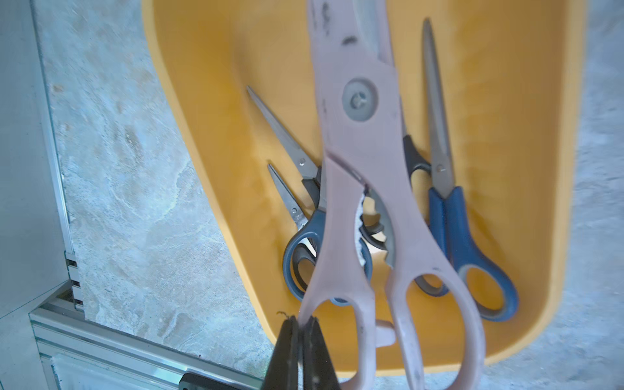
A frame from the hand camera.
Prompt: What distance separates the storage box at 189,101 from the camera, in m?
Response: about 0.113 m

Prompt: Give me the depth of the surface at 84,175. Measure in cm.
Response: about 20.1 cm

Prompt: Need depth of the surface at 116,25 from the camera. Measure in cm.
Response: about 15.6 cm

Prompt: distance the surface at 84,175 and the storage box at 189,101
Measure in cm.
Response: about 17.0 cm

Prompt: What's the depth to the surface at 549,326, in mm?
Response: about 184 mm

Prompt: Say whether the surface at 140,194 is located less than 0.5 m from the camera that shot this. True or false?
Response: true

